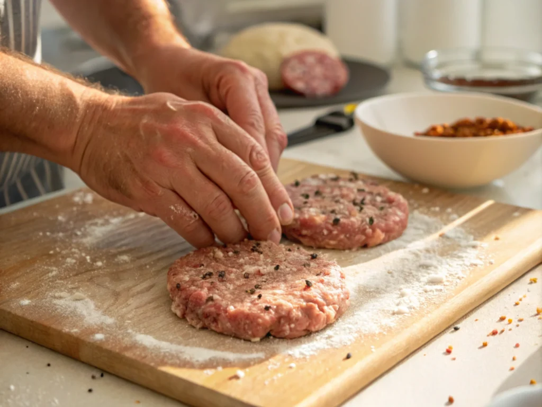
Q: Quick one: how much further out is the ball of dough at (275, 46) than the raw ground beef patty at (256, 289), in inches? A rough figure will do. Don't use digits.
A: sixteen inches
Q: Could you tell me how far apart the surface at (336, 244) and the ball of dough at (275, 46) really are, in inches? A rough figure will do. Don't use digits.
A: fifteen inches
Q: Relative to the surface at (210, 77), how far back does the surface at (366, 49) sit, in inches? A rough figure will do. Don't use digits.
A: sixteen inches
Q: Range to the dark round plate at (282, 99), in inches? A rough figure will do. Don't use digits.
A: thirty-nine inches
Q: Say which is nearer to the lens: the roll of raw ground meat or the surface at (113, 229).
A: the surface at (113, 229)
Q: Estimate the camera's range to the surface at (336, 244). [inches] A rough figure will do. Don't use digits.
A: twenty-seven inches
